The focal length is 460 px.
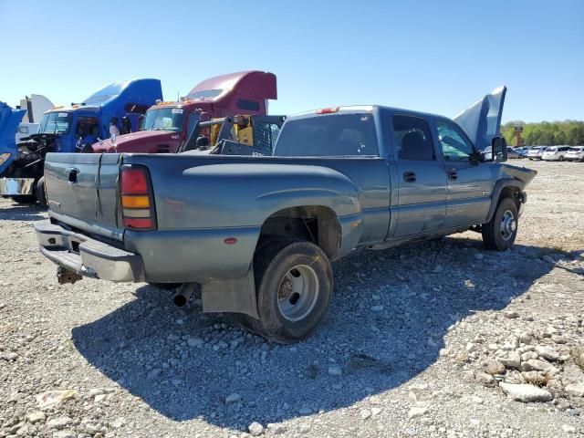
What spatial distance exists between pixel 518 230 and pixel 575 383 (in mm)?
5674

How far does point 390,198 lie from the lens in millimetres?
4371

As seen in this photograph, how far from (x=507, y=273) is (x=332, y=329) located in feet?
8.63

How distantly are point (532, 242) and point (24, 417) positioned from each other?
6.83 metres

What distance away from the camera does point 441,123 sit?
5.39 meters

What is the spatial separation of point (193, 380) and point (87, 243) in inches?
46.9

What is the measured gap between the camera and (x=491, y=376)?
118 inches

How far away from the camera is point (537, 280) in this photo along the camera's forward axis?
16.4 feet

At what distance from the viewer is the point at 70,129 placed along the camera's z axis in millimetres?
12656

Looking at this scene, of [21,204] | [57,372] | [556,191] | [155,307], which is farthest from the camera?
[556,191]

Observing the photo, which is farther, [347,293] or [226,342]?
[347,293]

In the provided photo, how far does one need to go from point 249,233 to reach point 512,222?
15.5 feet

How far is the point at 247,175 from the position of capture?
3117mm

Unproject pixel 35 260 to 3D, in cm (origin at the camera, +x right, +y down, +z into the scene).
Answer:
(-335, 54, 598)

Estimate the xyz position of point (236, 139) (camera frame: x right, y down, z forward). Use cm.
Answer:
(-102, -148, 849)

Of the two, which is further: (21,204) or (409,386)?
(21,204)

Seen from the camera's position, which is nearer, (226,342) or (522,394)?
(522,394)

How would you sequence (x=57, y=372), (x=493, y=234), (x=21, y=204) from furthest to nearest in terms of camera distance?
(x=21, y=204) > (x=493, y=234) > (x=57, y=372)

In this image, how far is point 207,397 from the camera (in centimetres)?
282

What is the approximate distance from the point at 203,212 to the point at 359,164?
1.74m

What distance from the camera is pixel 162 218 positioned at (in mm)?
2824

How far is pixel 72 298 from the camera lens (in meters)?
4.45

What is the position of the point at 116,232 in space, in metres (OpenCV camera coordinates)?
(-1.14, 0.09, 2.96)
